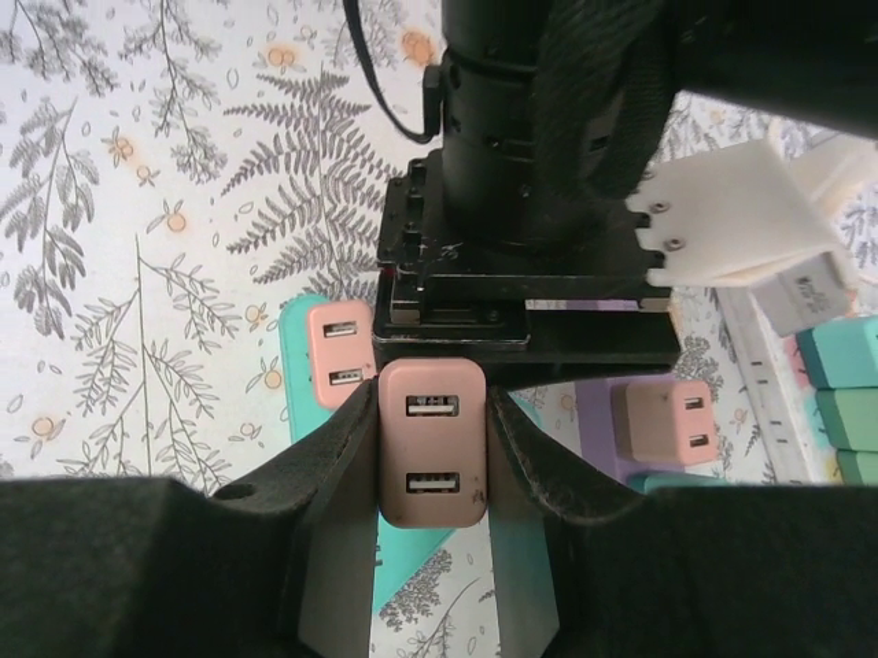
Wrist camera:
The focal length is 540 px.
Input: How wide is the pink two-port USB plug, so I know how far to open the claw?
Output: 19mm
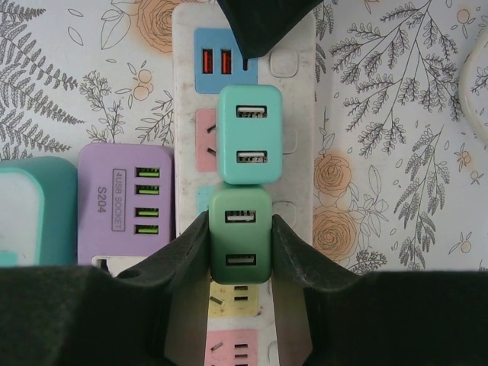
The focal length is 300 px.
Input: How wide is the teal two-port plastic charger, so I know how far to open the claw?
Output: 26mm
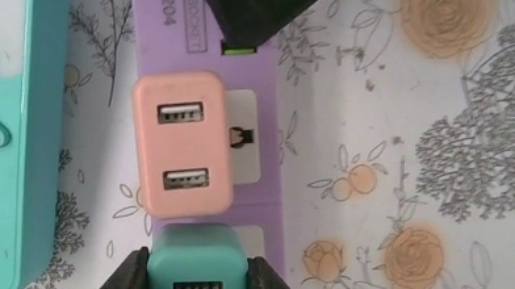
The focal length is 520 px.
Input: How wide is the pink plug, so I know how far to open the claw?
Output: 25mm
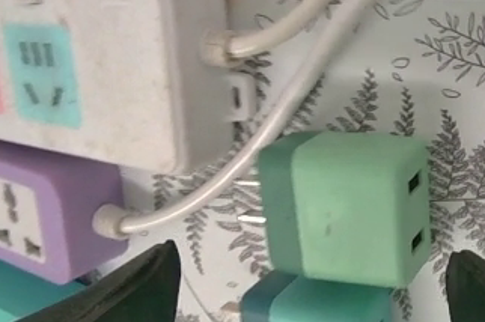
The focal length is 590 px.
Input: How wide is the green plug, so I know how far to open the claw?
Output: 49mm
